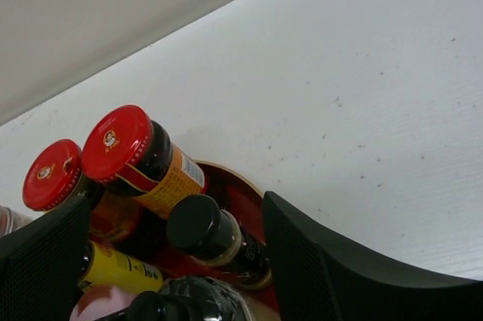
In camera coordinates, the smaller black-capped jar at pixel (x=204, y=231) has a depth of 0.237 metres.
For alignment with the smaller black-capped jar at pixel (x=204, y=231), the direction of travel is right.
